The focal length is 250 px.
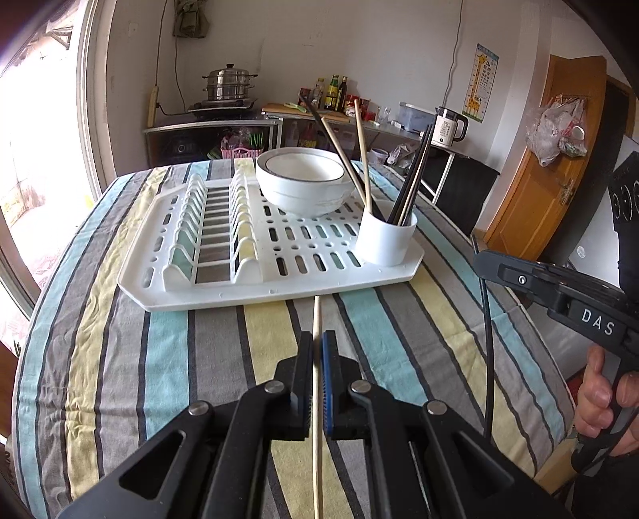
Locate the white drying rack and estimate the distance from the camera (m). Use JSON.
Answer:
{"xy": [279, 288], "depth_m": 0.251}

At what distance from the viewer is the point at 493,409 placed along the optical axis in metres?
0.183

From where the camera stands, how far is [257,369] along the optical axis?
0.643ft

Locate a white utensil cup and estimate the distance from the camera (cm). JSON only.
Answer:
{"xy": [385, 240], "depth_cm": 27.4}

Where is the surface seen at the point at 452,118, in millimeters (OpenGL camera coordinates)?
(766, 870, -1010)

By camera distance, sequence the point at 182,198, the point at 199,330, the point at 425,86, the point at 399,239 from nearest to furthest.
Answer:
the point at 199,330 → the point at 399,239 → the point at 182,198 → the point at 425,86

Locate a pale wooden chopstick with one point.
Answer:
(317, 315)

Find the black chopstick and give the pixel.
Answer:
[486,339]

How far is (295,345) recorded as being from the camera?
220mm

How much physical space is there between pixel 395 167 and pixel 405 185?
4.674 feet

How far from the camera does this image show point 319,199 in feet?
1.005

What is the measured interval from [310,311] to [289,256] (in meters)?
0.080

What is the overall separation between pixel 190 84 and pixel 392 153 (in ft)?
4.713

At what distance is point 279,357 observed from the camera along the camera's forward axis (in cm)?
20.8

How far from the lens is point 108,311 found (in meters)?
0.200

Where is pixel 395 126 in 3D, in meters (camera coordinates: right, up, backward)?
(0.507, 0.942, -1.304)

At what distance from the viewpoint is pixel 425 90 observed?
1220 millimetres

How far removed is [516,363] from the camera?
226 mm

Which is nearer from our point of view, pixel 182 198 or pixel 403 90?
pixel 182 198

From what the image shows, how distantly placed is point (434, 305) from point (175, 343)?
0.293 m

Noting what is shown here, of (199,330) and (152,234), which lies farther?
(152,234)
